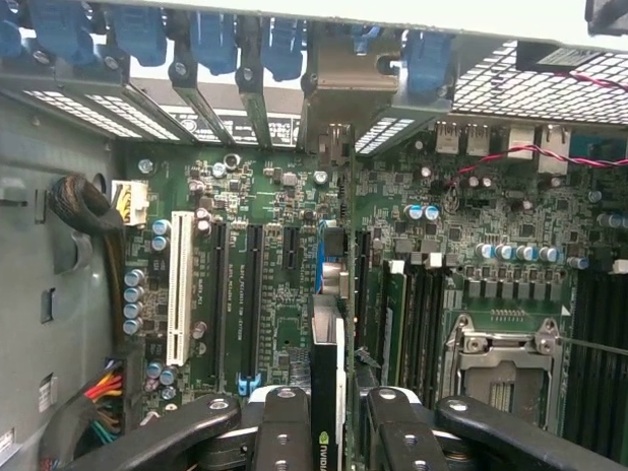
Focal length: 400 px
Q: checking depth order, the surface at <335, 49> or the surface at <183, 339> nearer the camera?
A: The surface at <335, 49>.
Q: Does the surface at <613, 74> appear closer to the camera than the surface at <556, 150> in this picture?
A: Yes.
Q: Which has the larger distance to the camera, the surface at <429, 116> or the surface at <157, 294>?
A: The surface at <157, 294>.
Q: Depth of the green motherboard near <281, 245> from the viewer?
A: 23.4 cm.
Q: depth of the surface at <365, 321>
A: 23.9 cm.
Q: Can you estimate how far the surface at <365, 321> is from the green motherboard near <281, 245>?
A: 6.7 cm.
